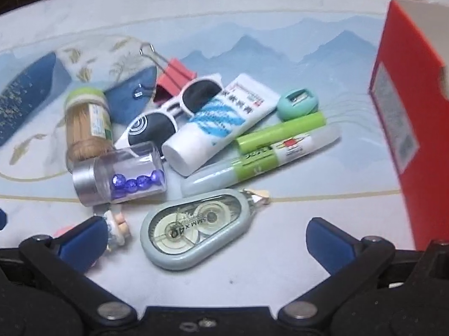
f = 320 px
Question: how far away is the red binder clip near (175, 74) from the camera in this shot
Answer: Depth: 317 mm.

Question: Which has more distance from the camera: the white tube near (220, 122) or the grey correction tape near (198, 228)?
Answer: It's the white tube.

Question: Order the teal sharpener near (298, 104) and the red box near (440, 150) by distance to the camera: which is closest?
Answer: The nearer one is the red box.

